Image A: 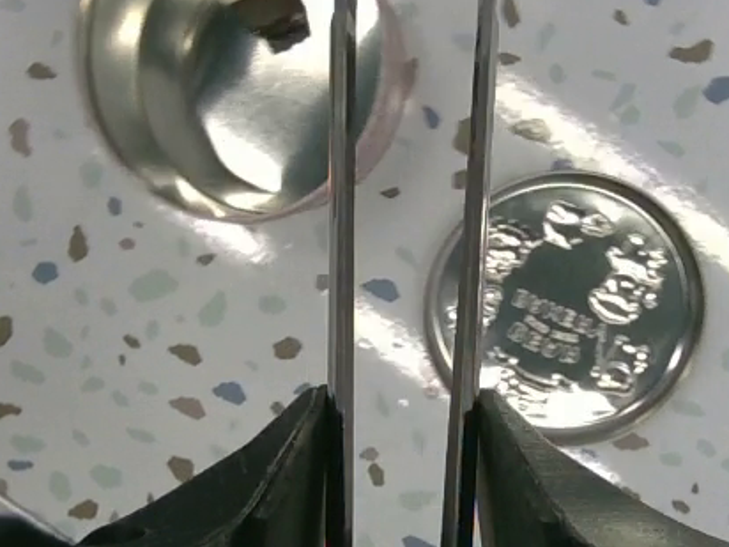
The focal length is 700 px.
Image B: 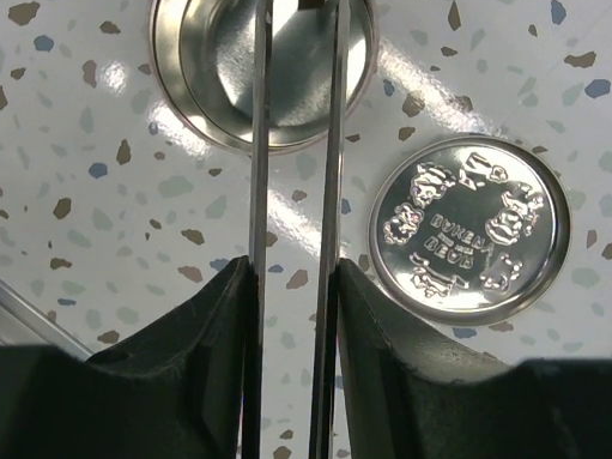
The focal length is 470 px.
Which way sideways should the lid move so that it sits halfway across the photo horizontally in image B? Left
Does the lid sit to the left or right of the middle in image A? Right
